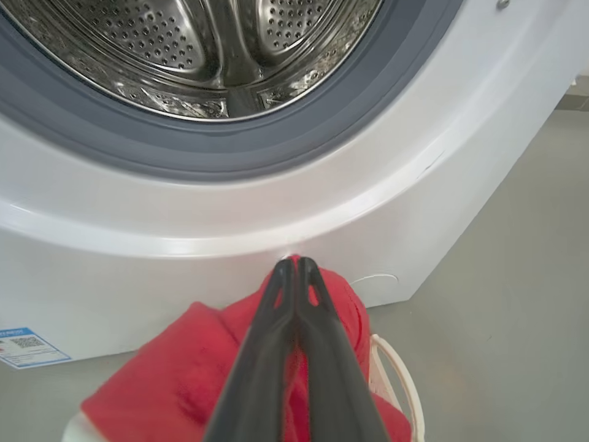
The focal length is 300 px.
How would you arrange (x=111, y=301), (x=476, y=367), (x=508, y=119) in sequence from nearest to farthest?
(x=508, y=119), (x=111, y=301), (x=476, y=367)

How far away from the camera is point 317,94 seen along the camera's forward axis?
0.260 meters

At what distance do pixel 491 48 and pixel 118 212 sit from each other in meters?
0.334

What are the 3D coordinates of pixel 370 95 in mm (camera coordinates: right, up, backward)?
(59, 98, -230)

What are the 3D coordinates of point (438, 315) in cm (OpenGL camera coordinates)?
(24.7, -16.2, -50.9)

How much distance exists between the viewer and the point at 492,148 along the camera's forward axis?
0.280 meters

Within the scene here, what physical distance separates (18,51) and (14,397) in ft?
1.340

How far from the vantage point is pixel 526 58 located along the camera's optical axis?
0.215m

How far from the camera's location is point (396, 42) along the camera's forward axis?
0.210 m

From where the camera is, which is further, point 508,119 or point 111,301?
point 111,301

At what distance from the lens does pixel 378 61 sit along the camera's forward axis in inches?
8.79

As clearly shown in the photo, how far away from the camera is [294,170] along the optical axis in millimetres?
278

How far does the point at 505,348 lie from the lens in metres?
0.480

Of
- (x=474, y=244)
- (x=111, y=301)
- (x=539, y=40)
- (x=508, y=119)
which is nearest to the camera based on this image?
(x=539, y=40)

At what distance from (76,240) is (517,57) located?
39.1 centimetres

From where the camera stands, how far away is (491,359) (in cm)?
46.6

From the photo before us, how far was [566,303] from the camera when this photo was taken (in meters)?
0.549

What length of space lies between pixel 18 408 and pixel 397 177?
51.6cm

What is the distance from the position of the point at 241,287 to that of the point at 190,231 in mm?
111

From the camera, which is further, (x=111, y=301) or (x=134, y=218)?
(x=111, y=301)

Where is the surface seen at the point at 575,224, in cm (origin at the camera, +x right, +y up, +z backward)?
(70.0, -0.9, -70.7)

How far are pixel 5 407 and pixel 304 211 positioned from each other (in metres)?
0.433

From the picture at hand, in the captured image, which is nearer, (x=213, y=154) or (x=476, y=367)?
(x=213, y=154)
